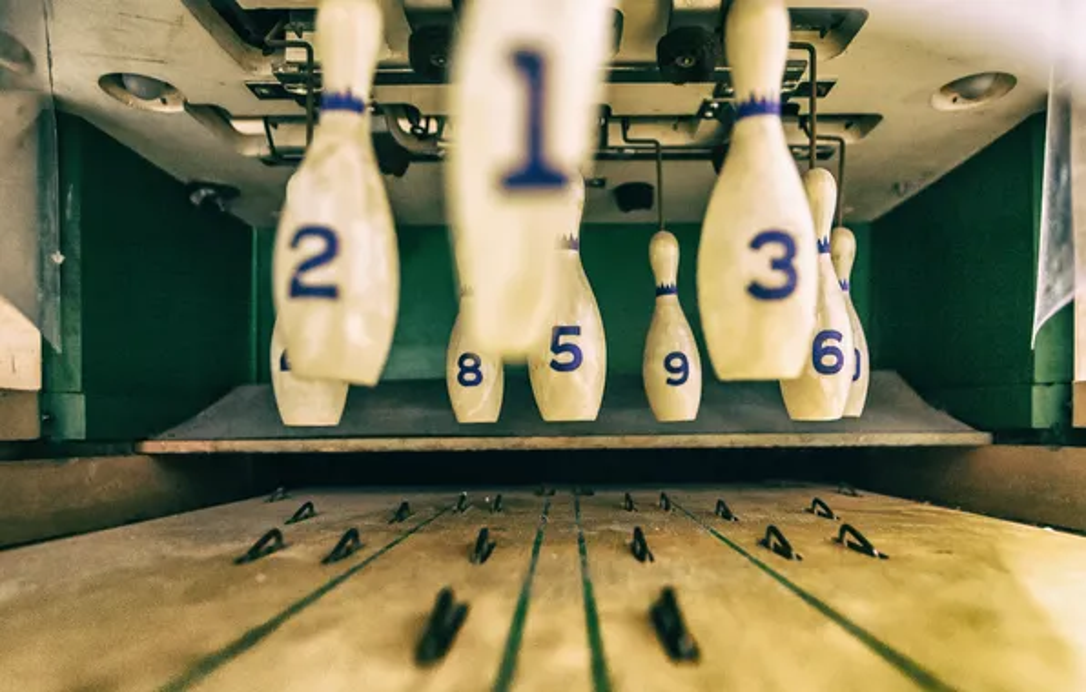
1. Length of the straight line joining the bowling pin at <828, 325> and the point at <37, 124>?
About 58.1 centimeters
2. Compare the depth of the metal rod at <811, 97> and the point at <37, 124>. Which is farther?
The point at <37, 124>
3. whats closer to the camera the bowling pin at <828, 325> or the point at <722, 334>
The point at <722, 334>
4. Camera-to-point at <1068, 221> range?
About 72.2 centimeters
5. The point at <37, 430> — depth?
About 84.0 centimeters
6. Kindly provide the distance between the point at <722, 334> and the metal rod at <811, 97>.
About 20.2 centimeters
